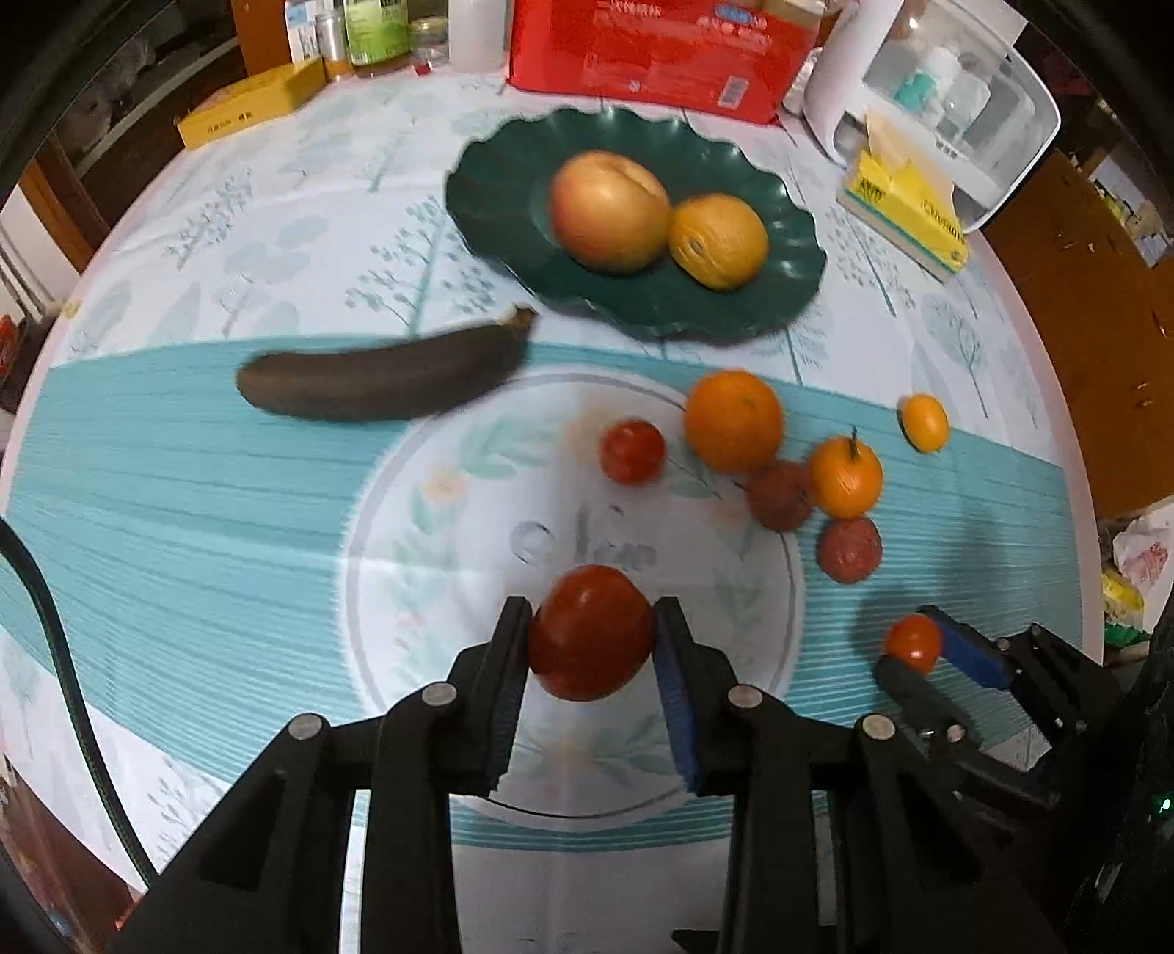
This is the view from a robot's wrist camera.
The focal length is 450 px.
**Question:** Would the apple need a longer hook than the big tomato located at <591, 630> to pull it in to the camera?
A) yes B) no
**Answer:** A

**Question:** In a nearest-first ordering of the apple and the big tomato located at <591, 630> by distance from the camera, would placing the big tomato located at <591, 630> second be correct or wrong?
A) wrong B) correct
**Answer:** A

